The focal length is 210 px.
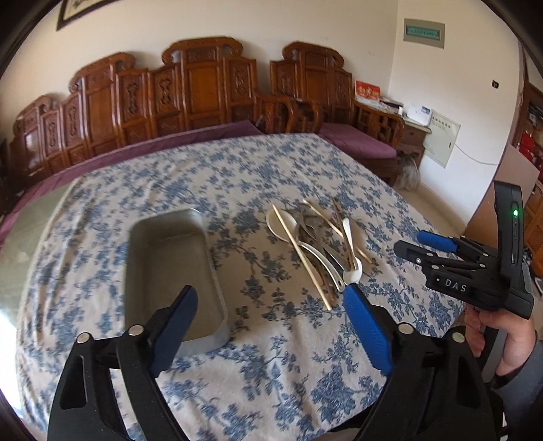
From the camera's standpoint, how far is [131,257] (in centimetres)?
25.4

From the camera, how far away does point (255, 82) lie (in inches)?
43.89

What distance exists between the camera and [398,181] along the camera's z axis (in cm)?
152.4

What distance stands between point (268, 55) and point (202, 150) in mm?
1070

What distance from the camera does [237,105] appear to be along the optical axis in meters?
1.161

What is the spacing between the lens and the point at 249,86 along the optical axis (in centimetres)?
112.3

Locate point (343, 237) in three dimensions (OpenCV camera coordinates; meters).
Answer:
(0.131, 0.012, 0.364)

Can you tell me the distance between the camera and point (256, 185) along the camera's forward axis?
0.468 m

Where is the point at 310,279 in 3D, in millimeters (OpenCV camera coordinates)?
(58, 72, 297)

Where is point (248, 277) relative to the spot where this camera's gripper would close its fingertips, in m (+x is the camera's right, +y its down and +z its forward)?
(-0.033, 0.033, 0.164)

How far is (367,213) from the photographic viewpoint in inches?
16.62

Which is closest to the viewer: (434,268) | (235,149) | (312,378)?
(434,268)

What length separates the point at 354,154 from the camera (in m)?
0.982

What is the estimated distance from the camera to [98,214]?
1.219 ft

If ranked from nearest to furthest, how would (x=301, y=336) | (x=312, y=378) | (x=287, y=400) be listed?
(x=287, y=400) < (x=312, y=378) < (x=301, y=336)

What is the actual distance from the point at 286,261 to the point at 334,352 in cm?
15.5

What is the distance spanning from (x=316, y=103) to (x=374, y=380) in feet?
3.274

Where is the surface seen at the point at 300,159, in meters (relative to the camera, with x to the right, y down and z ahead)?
(0.087, -0.213, 0.595)

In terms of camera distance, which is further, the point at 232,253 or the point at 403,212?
the point at 403,212

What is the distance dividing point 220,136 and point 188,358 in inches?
41.80

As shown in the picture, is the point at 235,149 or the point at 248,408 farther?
the point at 235,149

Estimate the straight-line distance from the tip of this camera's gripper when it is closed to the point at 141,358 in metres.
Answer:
0.091

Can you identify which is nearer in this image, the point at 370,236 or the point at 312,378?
the point at 312,378

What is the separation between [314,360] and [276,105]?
1045 millimetres

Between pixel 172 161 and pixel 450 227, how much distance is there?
1920 millimetres

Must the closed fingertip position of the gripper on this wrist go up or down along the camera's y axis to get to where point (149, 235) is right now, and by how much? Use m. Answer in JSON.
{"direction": "up", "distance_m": 0.027}

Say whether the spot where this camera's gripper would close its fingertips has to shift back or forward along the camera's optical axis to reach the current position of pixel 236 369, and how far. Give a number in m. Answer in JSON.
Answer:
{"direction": "forward", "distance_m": 0.067}
